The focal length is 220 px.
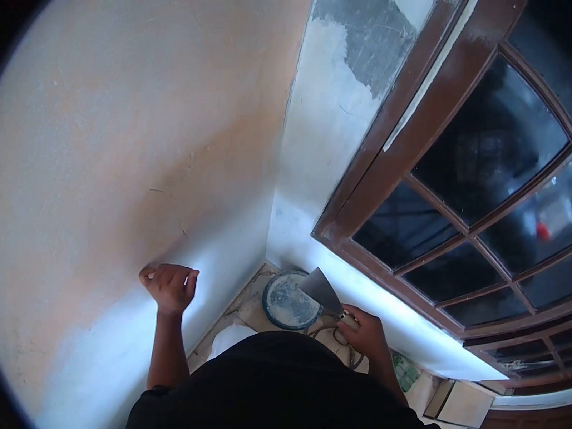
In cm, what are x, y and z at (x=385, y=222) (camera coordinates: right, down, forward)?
(34.1, 2.5, 70.1)

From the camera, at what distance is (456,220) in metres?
0.391

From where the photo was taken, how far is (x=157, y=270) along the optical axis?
14.19 inches

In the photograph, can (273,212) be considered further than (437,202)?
Yes

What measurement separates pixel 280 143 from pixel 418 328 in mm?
962

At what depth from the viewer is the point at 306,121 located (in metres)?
0.466

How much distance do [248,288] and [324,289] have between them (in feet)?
3.306

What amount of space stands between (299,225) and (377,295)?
0.438 metres

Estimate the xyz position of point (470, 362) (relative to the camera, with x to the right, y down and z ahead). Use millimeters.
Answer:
(949, 779, 639)

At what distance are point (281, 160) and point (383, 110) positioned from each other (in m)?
0.341

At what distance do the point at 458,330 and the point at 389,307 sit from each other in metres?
0.353

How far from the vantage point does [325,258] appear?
0.899 meters

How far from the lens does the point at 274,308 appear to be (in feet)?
3.324

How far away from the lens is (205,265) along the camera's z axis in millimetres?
600

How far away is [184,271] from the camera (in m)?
0.366

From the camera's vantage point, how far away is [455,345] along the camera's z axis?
0.660 metres

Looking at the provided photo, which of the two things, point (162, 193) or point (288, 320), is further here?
point (288, 320)

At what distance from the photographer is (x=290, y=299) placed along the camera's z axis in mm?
1040

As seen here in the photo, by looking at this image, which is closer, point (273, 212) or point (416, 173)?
point (416, 173)

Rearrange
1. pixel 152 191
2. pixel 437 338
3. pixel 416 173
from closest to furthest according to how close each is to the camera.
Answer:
1. pixel 152 191
2. pixel 416 173
3. pixel 437 338

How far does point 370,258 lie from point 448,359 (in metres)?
0.916

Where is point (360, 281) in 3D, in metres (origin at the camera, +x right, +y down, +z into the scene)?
(0.300, 0.273, 0.829)

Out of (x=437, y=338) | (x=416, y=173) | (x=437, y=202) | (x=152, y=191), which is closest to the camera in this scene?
(x=152, y=191)
